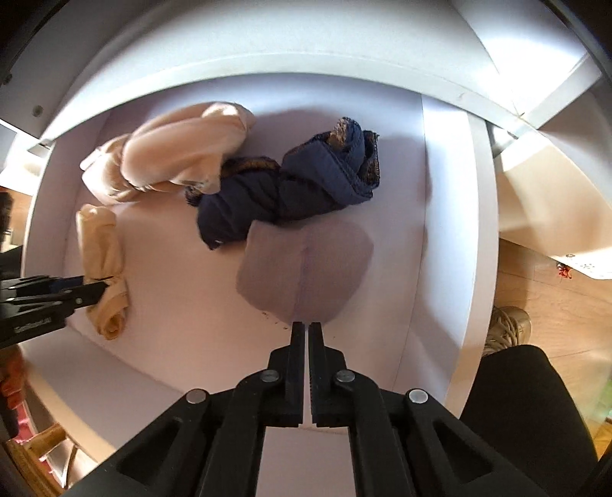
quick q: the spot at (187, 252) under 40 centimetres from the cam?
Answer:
yep
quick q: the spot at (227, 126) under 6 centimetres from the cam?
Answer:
nope
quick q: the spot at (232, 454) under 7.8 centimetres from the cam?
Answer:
yep
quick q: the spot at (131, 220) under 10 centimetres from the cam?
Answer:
nope
